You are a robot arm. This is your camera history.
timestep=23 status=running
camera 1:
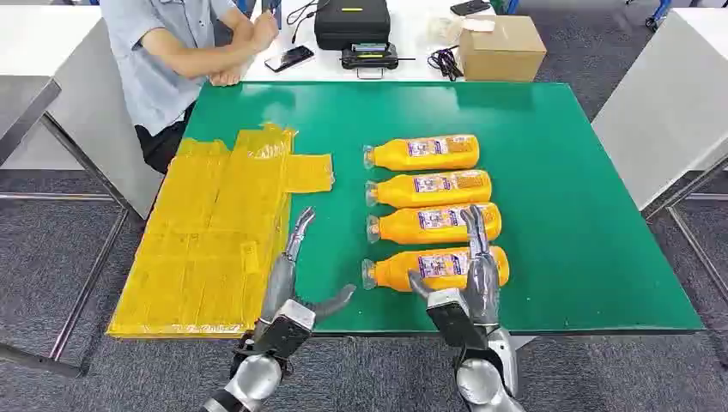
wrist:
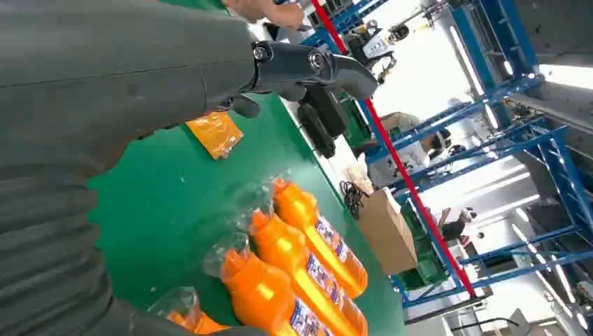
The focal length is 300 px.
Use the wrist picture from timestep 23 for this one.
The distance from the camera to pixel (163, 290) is 28 cm.
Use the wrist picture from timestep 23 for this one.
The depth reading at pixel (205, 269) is 32 cm.
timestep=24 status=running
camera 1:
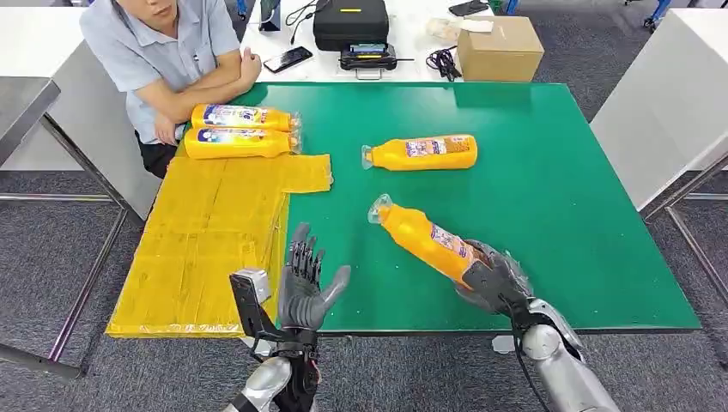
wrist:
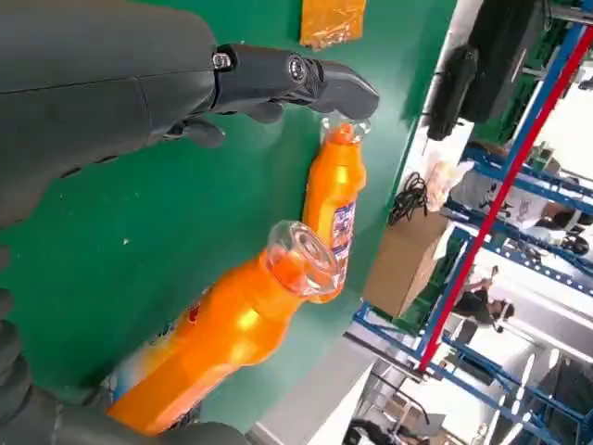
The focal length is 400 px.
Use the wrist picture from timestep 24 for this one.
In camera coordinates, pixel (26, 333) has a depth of 28 cm.
